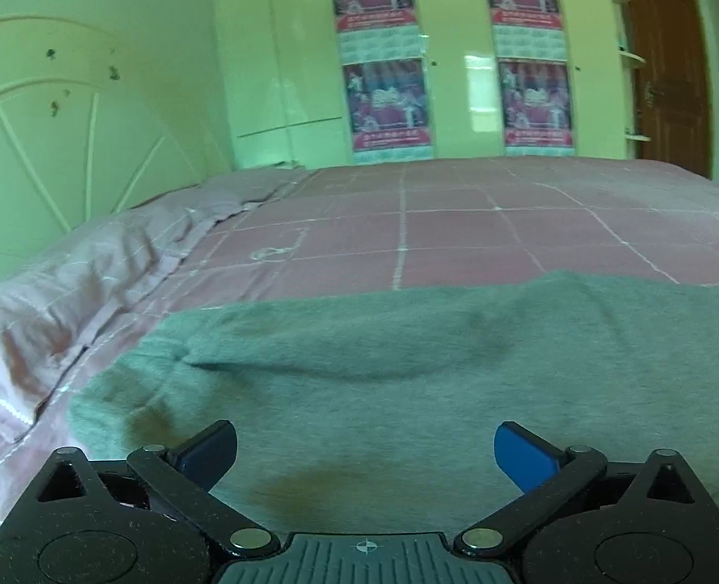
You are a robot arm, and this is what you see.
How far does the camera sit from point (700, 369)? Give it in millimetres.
Depth: 179 mm.
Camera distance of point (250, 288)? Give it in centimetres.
About 41.7 cm from the camera.
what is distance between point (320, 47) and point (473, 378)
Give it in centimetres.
It's about 187.8 cm.
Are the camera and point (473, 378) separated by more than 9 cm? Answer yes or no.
Yes
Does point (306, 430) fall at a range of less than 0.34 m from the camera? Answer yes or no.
Yes
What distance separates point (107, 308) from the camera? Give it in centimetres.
The camera is 40.6 cm from point (107, 308).
